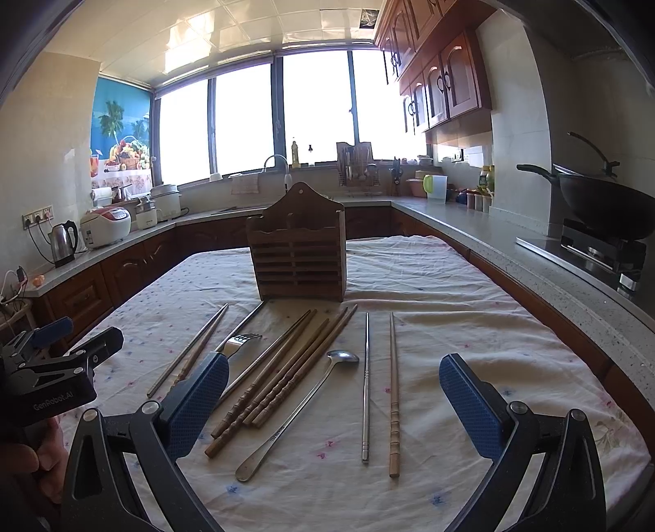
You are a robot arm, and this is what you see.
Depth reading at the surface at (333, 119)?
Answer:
approximately 185.9cm
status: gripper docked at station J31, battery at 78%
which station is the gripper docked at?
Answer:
station J31
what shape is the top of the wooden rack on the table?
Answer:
it rises to a peak in the middle, with curved, stepped sides.
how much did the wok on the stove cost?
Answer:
can't tell from the photo
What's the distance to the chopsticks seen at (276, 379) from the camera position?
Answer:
approximately 23.4cm
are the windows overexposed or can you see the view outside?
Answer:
overexposed, just white
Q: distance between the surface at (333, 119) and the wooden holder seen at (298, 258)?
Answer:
approximately 201.0cm
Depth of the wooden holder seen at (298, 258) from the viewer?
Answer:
approximately 37.8cm
